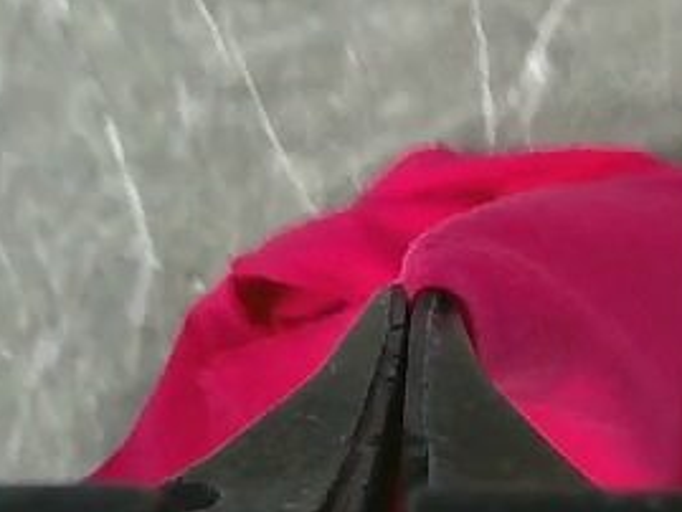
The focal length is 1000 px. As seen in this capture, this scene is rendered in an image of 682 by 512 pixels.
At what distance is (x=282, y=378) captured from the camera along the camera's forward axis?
0.489m

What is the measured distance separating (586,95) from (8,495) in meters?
0.414

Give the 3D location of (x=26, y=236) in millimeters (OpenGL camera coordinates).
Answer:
(-201, 13, -667)

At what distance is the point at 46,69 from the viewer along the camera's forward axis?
2.169ft

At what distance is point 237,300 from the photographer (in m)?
0.480

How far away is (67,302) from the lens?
63.9cm

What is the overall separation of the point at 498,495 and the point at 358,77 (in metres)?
0.479

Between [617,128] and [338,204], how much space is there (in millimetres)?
154

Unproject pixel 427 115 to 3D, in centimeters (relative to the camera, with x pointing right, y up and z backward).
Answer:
(4.2, 6.8, -47.7)

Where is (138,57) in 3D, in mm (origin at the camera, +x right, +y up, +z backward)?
(-120, 120, -607)

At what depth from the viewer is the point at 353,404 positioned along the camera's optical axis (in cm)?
9.9

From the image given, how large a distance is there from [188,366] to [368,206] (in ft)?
0.479

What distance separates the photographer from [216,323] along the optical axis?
501mm

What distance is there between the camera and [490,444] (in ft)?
0.288

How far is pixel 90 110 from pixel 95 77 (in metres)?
0.021

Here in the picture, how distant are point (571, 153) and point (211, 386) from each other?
0.726 feet

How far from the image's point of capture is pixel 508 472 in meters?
0.081

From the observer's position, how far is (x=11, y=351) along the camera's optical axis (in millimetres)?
672
